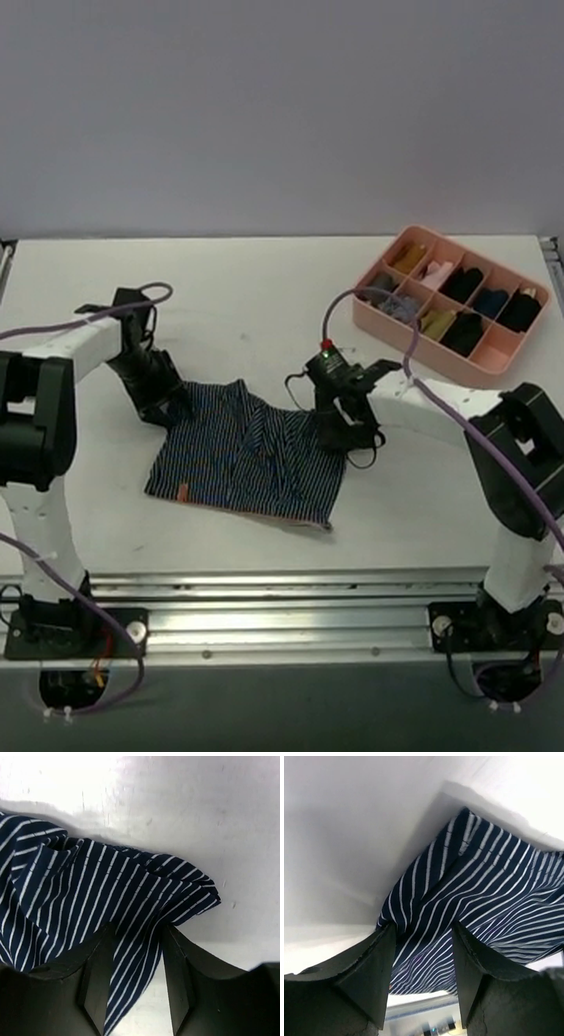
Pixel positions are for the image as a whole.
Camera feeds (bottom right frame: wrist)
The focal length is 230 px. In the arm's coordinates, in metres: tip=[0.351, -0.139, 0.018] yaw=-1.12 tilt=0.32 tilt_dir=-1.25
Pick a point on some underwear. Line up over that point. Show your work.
Underwear: pixel (503, 890)
Spot straight below the gripper: (424, 924)
Error right in the image ≈ 0.053 m
Error up in the image ≈ 0.017 m
Image right, in the arm's axes = (cos(yaw), sin(yaw)) = (cos(-1.12), sin(-1.12)) = (0.436, -0.900)
Image up, in the arm's axes = (-sin(yaw), cos(yaw)) = (0.900, 0.436)
Move = error right * image right + error up * image up = 0.053 * (0.436, -0.900) + 0.017 * (0.900, 0.436) = (0.038, -0.040) m
Target = tip + move = (0.351, -0.139) + (0.038, -0.040) = (0.389, -0.179) m
Length of the move = sqrt(0.038^2 + (-0.040)^2) = 0.055 m
Lined up already (within 0.02 m)? 0.055 >= 0.02, so no
